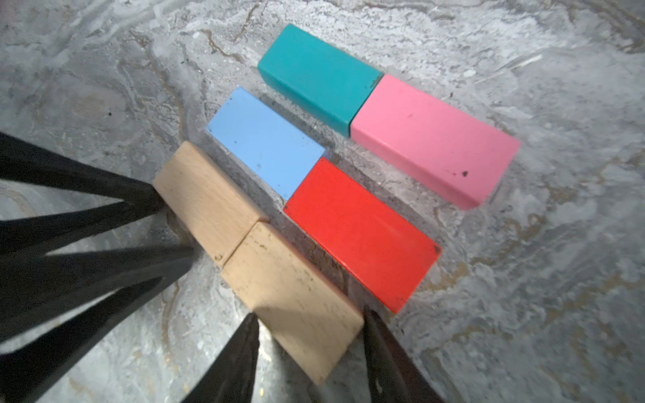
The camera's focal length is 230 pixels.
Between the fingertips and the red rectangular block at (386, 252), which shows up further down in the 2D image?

The fingertips are further down in the 2D image.

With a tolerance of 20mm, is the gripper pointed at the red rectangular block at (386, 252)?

no

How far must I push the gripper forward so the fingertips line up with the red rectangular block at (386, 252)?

6mm in the pointing direction.

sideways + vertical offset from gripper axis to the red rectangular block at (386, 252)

Move the gripper 28mm to the right and 31mm up.

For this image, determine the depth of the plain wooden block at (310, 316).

100mm or so.

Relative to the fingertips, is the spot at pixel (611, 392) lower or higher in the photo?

The spot at pixel (611, 392) is lower in the photo.

